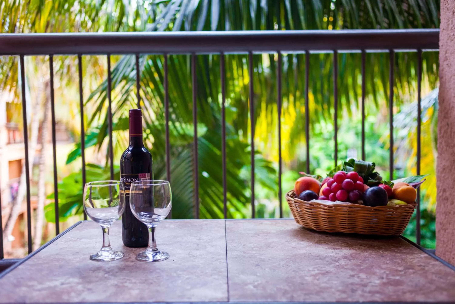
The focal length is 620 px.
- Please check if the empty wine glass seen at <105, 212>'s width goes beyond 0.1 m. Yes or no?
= no
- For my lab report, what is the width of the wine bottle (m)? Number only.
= 0.07
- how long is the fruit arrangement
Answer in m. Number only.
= 0.30
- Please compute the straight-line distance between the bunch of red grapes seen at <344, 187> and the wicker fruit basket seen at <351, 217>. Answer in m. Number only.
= 0.08
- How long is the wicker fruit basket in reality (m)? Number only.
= 0.27
